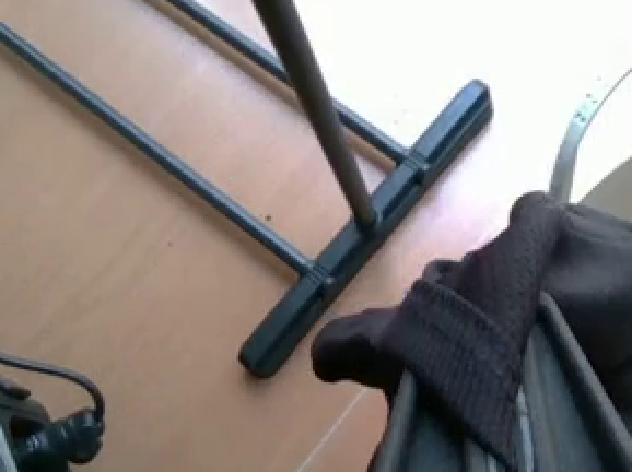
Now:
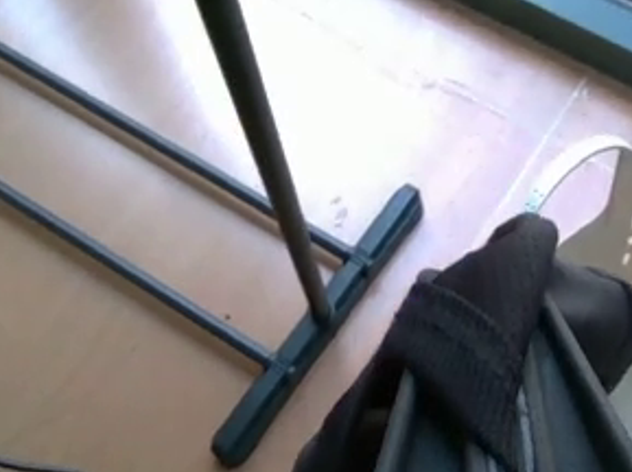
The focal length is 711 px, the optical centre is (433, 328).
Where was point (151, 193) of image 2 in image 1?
[200, 76]
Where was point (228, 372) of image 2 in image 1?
[264, 277]
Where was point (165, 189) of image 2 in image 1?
[214, 72]
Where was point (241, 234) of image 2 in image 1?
[290, 128]
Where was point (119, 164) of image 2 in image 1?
[168, 43]
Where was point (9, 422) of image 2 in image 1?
[42, 311]
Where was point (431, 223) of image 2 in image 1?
[501, 126]
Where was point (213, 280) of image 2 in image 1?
[257, 176]
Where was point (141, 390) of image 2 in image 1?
[174, 289]
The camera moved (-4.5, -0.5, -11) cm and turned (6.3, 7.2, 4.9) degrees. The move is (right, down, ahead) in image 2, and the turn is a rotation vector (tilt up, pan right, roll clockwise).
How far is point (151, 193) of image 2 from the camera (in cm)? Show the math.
In image 1: (200, 76)
Lens distortion: small
With the camera's turn undone = (200, 76) rotated by (-6.3, -7.2, -4.9) degrees = (87, 175)
Disparity in x = 87 − 151 = -64 px
Pixels from centre = 87 − 433 = -346 px
Depth = (focal length × move right − pixels from centre × move ahead) ÷ disparity = (711 × (-4.5) − (-346) × (-11)) ÷ (-64) = (-3199.5 − 3806) ÷ (-64) = -7005.5 ÷ (-64) = 109.5 cm
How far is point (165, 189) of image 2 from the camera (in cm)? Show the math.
In image 1: (214, 72)
Lens distortion: small
With the camera's turn undone = (214, 72) rotated by (-6.3, -7.2, -4.9) degrees = (102, 171)
Disparity in x = 102 − 165 = -63 px
Pixels from centre = 102 − 433 = -331 px
Depth = (focal length × move right − pixels from centre × move ahead) ÷ disparity = (711 × (-4.5) − (-331) × (-11)) ÷ (-63) = (-3199.5 − 3641) ÷ (-63) = -6840.5 ÷ (-63) = 108.6 cm
